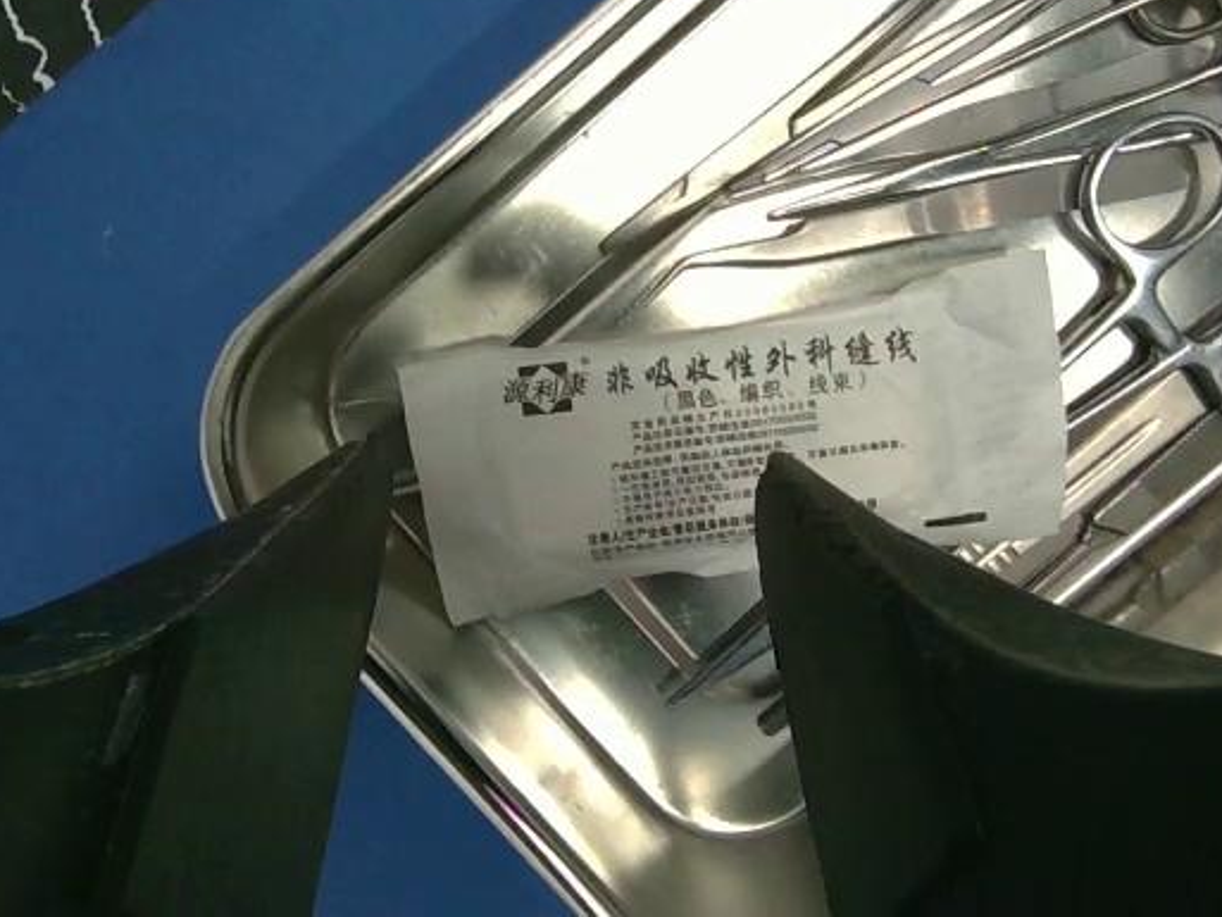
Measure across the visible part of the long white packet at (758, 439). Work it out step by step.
True span ≈ 12.6 cm
Endpoints: (424, 496), (1060, 389)
Span in pixels = √((1060 - 424)² + (496 - 389)²) = 645 px
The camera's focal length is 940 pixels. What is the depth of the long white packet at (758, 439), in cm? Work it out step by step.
Depth = focal length · true span / span in pixels = 940 · 12.6 / 645 = 18.4 cm
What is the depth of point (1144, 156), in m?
0.186
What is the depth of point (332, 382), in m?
0.192
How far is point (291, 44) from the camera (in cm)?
18.9
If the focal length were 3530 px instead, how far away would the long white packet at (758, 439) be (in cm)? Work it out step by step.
Depth = focal length · true span / span in pixels = 3530 · 12.6 / 645 = 69.0 cm
